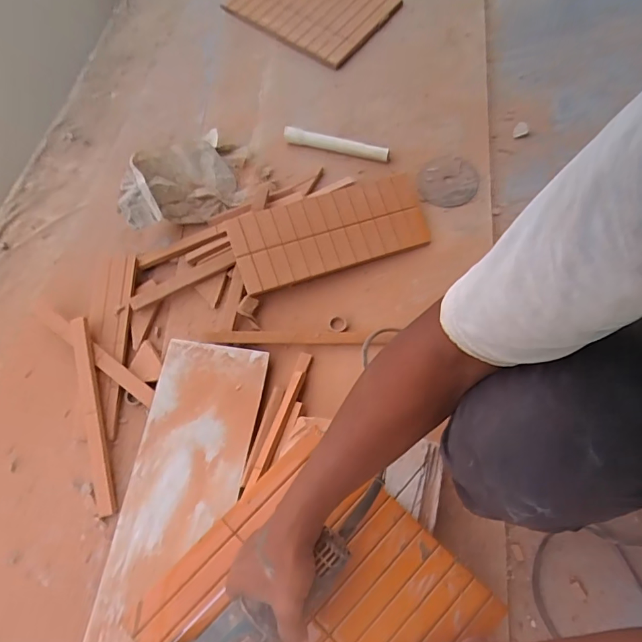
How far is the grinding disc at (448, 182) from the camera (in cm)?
76.7
